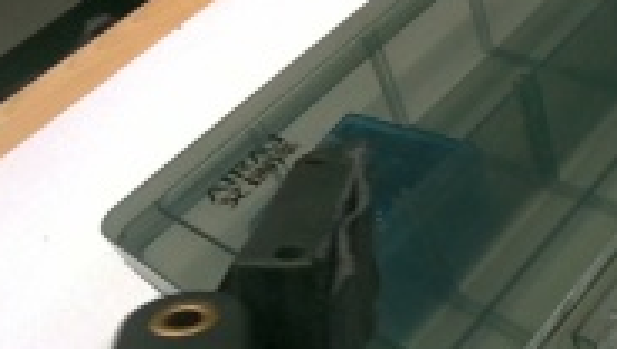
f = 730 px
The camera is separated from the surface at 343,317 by 9 centimeters.
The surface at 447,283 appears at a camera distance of 19 centimeters.
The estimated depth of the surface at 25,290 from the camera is 28 centimeters.
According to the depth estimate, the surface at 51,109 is 42 centimeters from the camera.
